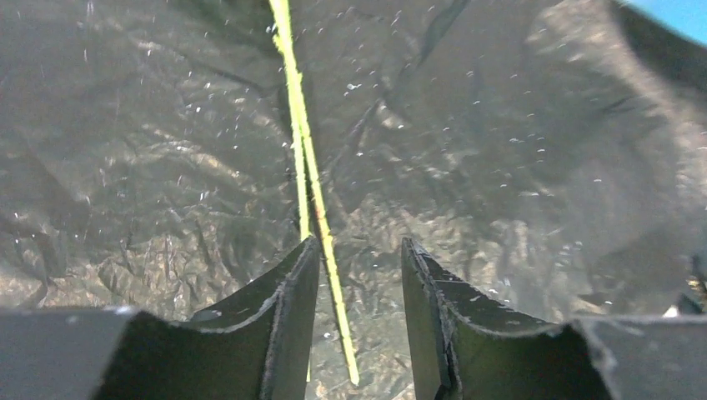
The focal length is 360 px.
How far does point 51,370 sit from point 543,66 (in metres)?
0.331

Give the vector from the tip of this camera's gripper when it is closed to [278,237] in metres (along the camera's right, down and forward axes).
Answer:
(-0.051, 0.004, 0.076)

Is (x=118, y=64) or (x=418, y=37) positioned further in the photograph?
(x=418, y=37)

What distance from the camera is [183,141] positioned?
0.219m

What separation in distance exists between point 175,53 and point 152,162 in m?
0.071

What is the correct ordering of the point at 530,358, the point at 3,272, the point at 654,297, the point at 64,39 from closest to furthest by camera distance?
1. the point at 530,358
2. the point at 3,272
3. the point at 64,39
4. the point at 654,297

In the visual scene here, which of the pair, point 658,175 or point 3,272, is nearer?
point 3,272

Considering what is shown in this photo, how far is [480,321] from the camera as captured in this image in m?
0.069

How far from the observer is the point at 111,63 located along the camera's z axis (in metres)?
0.215

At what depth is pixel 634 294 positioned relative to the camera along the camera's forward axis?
10.46 inches

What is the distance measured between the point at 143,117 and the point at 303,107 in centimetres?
9.6

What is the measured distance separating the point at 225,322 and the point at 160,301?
0.169m

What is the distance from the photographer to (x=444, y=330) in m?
0.073

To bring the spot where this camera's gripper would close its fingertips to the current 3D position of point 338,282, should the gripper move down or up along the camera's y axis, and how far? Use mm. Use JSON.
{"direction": "down", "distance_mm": 33}

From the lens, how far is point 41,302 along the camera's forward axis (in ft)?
0.622

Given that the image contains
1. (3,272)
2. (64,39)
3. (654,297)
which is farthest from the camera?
(654,297)

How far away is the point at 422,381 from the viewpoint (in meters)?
0.100

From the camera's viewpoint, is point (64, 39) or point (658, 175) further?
point (658, 175)

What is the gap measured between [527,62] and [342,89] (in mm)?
153

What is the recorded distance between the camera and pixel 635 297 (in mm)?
265

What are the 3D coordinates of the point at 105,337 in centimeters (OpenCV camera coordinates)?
(-2.3, 1.2, 3.2)

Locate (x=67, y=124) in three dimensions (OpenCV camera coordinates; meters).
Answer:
(-0.168, -0.043, 0.204)

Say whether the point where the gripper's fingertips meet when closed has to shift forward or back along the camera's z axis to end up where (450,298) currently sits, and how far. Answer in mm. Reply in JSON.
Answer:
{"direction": "back", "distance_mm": 64}

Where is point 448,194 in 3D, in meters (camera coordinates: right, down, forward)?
(0.063, -0.004, 0.254)

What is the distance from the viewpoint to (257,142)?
23.0cm

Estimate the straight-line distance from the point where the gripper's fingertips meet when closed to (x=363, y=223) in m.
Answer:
0.090

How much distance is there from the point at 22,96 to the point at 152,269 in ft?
0.398
